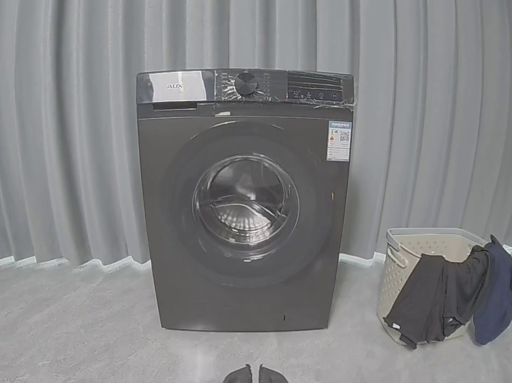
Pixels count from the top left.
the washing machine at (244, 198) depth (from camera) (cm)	80.2
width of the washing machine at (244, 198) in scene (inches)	23.2
